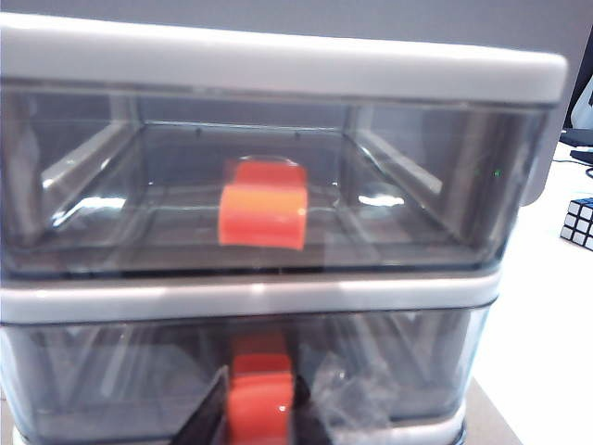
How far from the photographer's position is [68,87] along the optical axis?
0.08m

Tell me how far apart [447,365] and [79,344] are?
101 mm

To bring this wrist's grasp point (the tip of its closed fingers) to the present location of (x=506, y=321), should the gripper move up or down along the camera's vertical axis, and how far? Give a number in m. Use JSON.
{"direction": "down", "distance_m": 0.066}

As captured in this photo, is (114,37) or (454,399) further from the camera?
(454,399)

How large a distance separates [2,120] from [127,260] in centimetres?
3.8

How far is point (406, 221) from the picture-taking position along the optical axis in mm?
112

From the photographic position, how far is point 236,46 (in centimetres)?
8.3

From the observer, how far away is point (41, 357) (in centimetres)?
10.3

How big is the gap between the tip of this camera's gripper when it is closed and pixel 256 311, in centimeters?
1.9

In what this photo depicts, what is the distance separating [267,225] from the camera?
8.8cm

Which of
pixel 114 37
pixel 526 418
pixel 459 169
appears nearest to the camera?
pixel 114 37

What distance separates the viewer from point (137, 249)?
9.9 cm

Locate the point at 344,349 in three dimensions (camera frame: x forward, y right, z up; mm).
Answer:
(115, 11, -34)

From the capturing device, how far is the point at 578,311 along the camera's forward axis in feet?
1.57

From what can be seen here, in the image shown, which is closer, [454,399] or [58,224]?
[58,224]

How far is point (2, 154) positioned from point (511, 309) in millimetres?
496

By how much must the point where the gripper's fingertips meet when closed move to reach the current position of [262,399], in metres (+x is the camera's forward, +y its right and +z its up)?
(-0.008, 0.001, 0.002)

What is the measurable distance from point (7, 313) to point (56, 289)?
0.49 inches

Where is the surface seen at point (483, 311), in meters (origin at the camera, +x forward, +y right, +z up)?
(0.117, 0.050, -0.025)

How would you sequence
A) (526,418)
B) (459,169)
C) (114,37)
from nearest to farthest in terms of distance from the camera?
(114,37) < (459,169) < (526,418)

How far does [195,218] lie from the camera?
0.10 m

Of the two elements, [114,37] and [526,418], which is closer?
[114,37]

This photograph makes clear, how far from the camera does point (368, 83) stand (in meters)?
0.09

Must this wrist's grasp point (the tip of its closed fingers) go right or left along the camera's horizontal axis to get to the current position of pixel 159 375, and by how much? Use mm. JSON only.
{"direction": "left", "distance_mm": 28}

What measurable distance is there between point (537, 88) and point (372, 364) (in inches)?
3.22

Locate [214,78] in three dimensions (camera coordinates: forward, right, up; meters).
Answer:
(0.085, -0.018, 0.029)

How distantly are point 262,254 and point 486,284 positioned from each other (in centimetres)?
5.9
